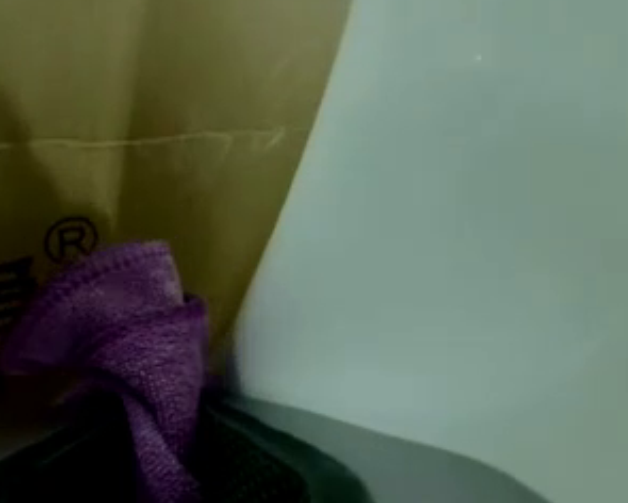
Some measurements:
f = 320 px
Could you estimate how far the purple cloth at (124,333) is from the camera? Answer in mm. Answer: 82 mm
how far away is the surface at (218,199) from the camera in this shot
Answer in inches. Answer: 8.8 in
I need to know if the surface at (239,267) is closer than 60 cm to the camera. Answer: Yes
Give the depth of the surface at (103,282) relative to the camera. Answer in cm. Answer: 8.3 cm
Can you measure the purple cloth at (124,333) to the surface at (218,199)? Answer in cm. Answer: 15.6 cm
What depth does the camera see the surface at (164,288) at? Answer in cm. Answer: 9.4 cm
